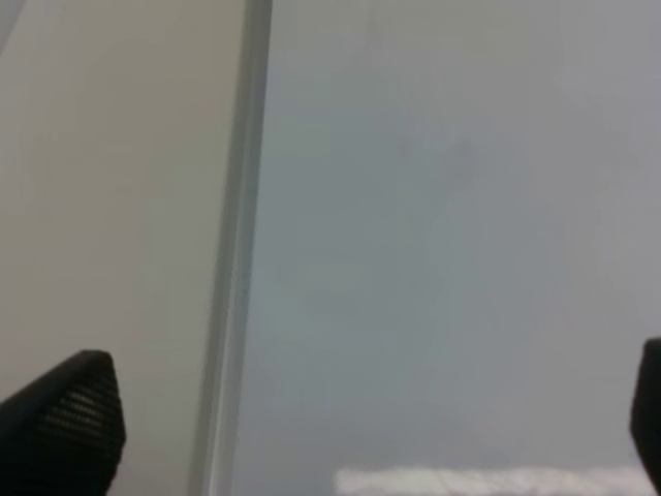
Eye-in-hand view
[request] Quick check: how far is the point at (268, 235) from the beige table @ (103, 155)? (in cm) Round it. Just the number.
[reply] 15
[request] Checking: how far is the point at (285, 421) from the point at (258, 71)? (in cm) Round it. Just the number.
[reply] 31
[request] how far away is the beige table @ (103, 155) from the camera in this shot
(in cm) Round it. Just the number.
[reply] 48
